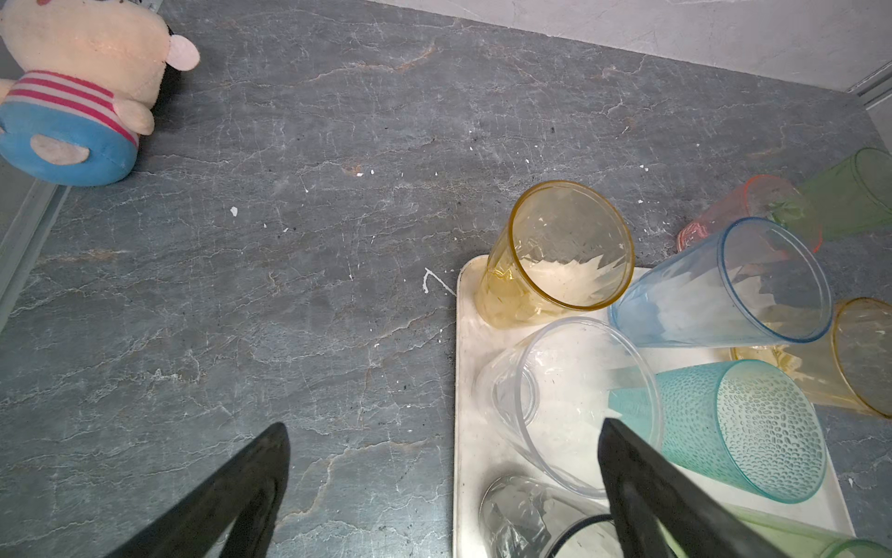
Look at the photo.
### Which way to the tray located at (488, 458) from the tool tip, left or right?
right

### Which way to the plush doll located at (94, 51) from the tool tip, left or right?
left

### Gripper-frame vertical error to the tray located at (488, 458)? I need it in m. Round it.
0.18 m down

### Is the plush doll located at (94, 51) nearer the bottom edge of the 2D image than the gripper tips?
no

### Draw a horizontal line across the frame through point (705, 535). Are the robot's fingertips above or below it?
above

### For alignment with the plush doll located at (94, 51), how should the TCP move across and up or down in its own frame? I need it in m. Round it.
0.30 m left / 0.12 m up

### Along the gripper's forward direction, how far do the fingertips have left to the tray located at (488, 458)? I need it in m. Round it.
~0.11 m

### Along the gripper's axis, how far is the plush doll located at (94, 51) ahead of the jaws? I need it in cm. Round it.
~26 cm

